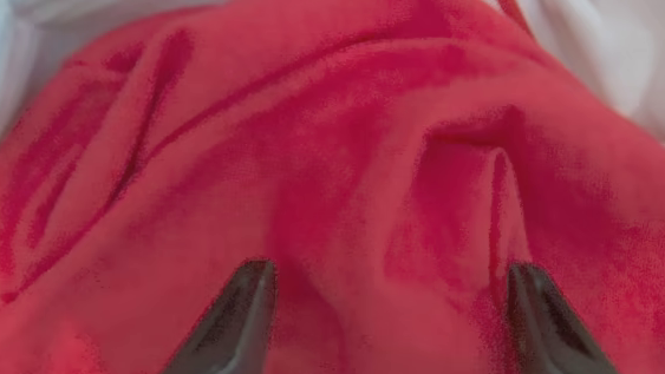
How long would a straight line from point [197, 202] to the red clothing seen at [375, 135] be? Approx. 1.3 in
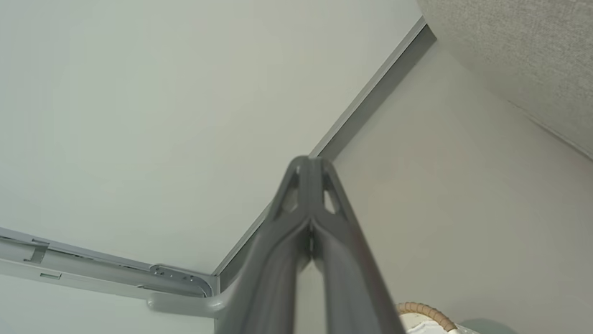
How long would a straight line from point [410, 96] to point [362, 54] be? Approx. 5.4 in
